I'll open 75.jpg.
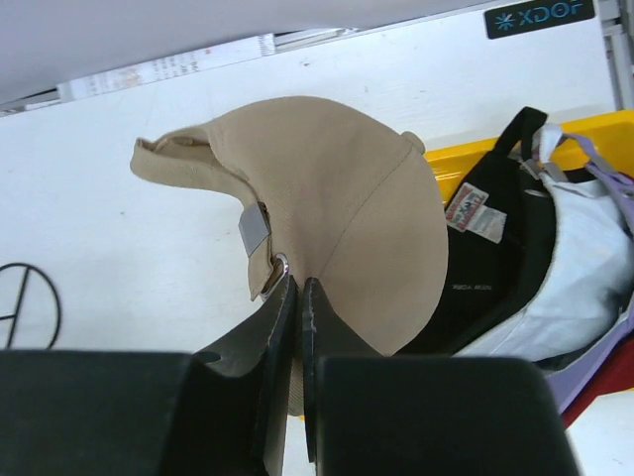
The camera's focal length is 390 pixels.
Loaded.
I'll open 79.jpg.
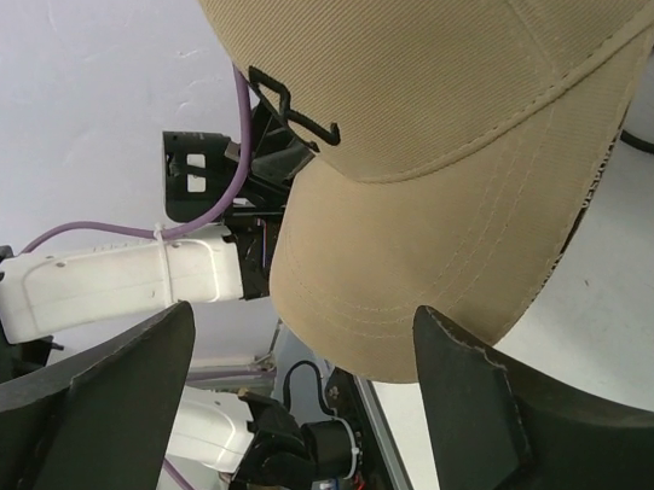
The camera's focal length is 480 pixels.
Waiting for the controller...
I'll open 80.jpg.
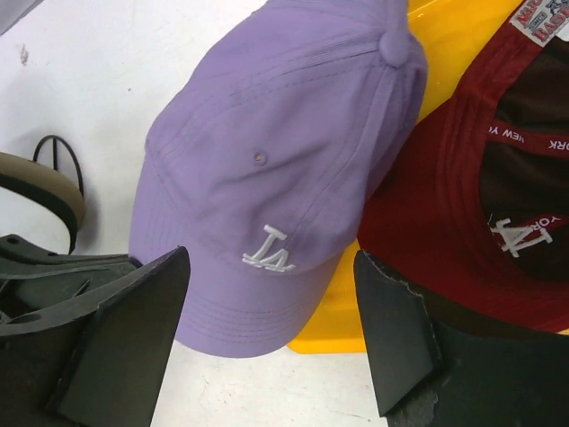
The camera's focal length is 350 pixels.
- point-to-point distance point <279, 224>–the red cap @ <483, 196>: 6.1 inches
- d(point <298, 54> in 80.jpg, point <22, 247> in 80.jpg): 9.7 inches
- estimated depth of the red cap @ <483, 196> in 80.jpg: 9.6 inches
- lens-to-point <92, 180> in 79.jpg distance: 22.9 inches
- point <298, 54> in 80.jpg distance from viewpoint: 6.4 inches
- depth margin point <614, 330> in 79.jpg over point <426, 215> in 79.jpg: 4.2 inches
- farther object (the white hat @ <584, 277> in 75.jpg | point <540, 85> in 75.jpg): point <540, 85> in 75.jpg
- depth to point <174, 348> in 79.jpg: 5.0 inches
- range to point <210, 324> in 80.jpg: 8.8 inches
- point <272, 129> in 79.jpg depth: 11.5 inches
